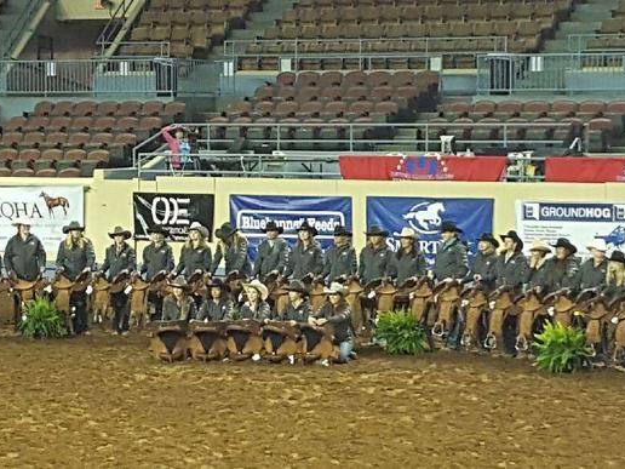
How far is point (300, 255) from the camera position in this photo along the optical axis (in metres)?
19.5

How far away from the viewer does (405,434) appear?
13.0 m

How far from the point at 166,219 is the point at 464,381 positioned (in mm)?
9561

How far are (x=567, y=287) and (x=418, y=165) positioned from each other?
585cm

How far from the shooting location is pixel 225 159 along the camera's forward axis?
26.1 m

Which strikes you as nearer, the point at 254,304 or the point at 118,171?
the point at 254,304

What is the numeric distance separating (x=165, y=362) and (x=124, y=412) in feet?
10.3

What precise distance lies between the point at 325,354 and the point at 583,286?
3088 millimetres

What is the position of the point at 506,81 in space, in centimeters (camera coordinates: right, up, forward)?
(376, 295, 2894)

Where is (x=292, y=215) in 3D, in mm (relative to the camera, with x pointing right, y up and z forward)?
(-315, 305, 23498)

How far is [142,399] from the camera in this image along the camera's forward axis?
14758 millimetres

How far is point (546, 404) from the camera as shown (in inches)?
571

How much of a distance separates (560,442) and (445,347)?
5888 mm

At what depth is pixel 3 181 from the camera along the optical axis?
2571 centimetres

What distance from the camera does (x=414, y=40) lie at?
102 ft

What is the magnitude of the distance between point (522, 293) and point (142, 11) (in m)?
20.1

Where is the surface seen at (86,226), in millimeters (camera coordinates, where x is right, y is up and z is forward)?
(-3806, 143, 25068)

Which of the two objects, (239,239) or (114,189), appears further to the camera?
(114,189)

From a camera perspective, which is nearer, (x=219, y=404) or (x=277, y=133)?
(x=219, y=404)

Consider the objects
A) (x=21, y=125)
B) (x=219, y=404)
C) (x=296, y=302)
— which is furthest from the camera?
(x=21, y=125)

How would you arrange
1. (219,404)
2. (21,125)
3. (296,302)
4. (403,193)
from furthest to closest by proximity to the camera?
(21,125), (403,193), (296,302), (219,404)

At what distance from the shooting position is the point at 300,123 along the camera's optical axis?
1062 inches

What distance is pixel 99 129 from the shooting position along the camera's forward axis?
2905 cm
